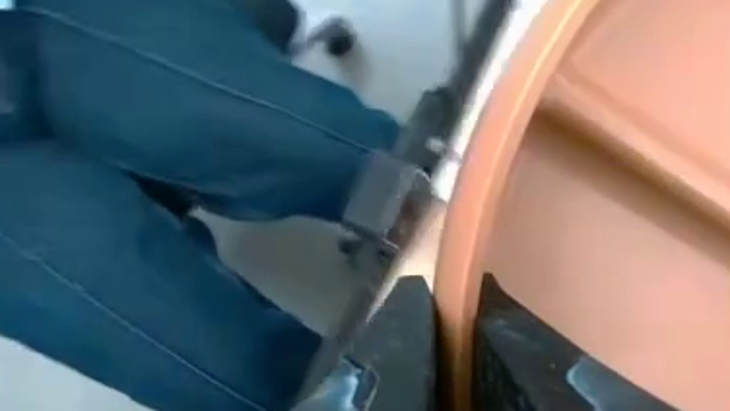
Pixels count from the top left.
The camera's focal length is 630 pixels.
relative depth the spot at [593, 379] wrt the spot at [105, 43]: -545 mm
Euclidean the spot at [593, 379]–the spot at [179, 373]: 578 mm
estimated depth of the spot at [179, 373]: 594 mm
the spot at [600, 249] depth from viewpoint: 122 mm
